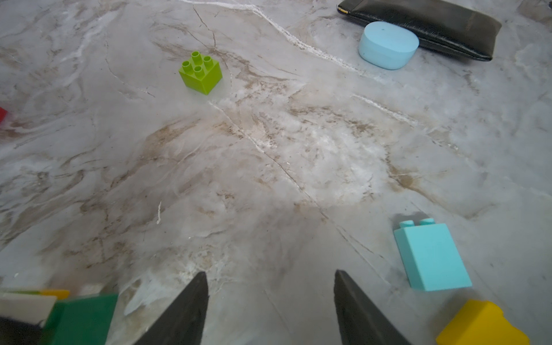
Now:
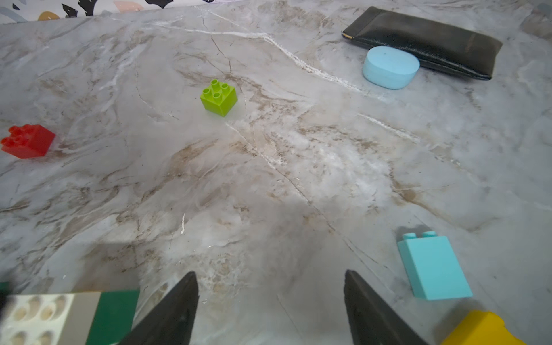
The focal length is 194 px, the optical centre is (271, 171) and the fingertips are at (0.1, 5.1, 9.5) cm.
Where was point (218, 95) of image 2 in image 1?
[199, 68]
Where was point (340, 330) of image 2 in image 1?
[331, 327]
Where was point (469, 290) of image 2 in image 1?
[469, 280]
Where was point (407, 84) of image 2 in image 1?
[405, 64]
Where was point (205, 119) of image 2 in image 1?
[185, 97]
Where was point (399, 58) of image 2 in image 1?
[398, 34]
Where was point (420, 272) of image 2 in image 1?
[418, 262]
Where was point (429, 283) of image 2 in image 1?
[427, 273]
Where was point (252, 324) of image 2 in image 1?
[237, 322]
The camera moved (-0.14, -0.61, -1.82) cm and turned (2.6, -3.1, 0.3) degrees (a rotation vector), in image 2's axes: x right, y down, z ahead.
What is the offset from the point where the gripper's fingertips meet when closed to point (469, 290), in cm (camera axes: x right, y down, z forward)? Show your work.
Match in image 1: (469, 280)
Lens distortion: small
Without the rotation = (469, 280) rotated by (-2.6, 3.1, -0.3) degrees = (499, 298)
Shift in x = 499 − 469 = 30 px
Pixels from centre = 499 − 271 = 228 px
Depth = (focal length × move right − pixels from centre × move ahead) / shift = (194 × (-0.14) − 228 × (-1.82)) / 30 = (-27.16 − (-414.96)) / 30 = 387.8 / 30 = 12.9 cm
Right of the camera ≈ 13.2 cm
Down from the camera ≈ 7.4 cm
From the fingertips = (right, down, depth) − fingertips = (13.2, 7.4, 12.9) − (0.1, 5.1, 9.5) = (13.1, 2.3, 3.4) cm
Would the fingertips close on that exact spot? no
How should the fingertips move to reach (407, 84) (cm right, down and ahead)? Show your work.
Match in image 1: (405, 64)
Lens distortion: small
Without the rotation = (405, 64) rotated by (-2.6, 3.1, -0.3) degrees = (417, 71)
Shift in y = 71 − 84 = -13 px
Pixels from centre = 71 − 171 = -100 px
Depth = (focal length × move down − pixels from centre × move ahead) / shift = (194 × (-0.61) − (-100) × (-1.82)) / (-13) = (-118.34 − 182) / (-13) = -300.34 / (-13) = 23.1 cm
Right of the camera ≈ 16.2 cm
Down from the camera ≈ -9.7 cm
From the fingertips = (right, down, depth) − fingertips = (16.2, -9.7, 23.1) − (0.1, 5.1, 9.5) = (16.1, -14.8, 13.6) cm
Would the fingertips close on that exact spot? no
